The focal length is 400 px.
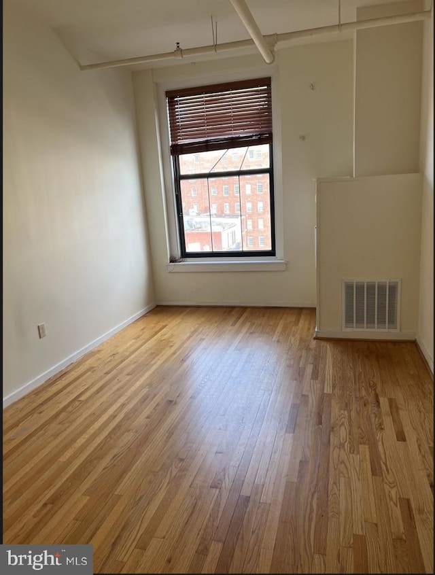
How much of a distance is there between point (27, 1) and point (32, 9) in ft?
0.46

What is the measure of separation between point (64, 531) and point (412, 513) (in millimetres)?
1505

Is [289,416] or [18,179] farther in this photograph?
[18,179]

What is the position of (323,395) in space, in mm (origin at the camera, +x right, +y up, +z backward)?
(746, -756, -2838)

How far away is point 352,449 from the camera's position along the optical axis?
7.23ft

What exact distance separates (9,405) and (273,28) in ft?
13.6

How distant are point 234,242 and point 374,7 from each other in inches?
111

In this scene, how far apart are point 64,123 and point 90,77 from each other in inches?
29.4

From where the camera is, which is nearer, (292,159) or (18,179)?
(18,179)

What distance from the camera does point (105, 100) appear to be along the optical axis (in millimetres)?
4402

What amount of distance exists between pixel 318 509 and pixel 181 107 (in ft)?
15.5

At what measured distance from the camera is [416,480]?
1.94 m

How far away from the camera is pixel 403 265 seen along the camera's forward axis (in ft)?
12.0

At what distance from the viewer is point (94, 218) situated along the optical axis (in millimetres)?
4168

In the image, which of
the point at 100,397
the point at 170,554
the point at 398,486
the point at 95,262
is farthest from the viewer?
the point at 95,262

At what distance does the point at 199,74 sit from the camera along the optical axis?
16.0 ft

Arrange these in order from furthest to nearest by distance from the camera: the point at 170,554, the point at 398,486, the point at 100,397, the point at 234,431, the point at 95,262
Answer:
the point at 95,262 > the point at 100,397 > the point at 234,431 > the point at 398,486 > the point at 170,554

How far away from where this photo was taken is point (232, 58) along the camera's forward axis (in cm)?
472

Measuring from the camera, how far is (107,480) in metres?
2.09

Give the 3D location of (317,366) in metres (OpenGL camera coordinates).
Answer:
(0.82, -0.65, -3.33)

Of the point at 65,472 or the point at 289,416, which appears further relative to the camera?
the point at 289,416

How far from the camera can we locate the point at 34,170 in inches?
131

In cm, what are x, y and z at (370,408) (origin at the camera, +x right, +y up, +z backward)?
(99, -78, -262)
